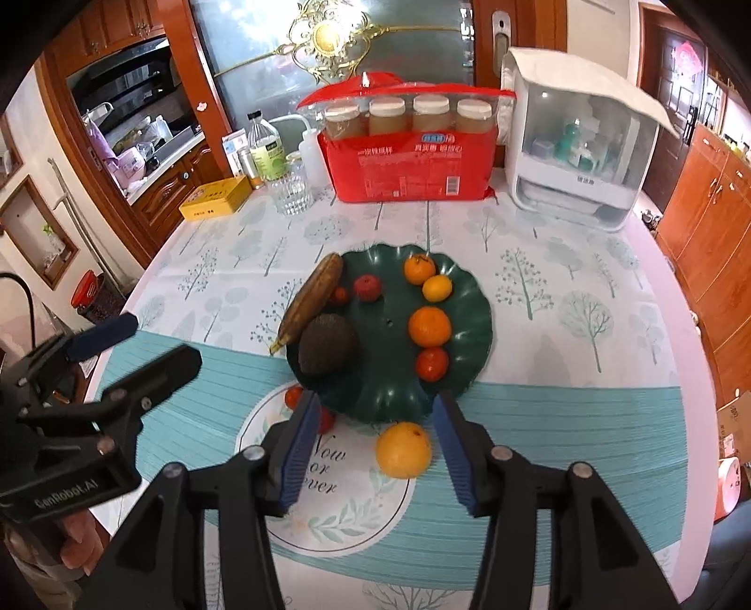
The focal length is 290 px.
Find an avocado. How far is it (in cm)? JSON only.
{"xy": [326, 345], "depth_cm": 28.3}
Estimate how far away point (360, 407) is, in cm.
28.1
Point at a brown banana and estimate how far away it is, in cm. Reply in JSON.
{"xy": [312, 300], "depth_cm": 31.1}
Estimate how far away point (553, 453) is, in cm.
23.9
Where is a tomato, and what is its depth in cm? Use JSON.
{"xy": [432, 363], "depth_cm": 28.5}
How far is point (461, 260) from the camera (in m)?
0.396
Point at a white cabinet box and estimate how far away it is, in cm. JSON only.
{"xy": [577, 145], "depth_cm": 30.9}
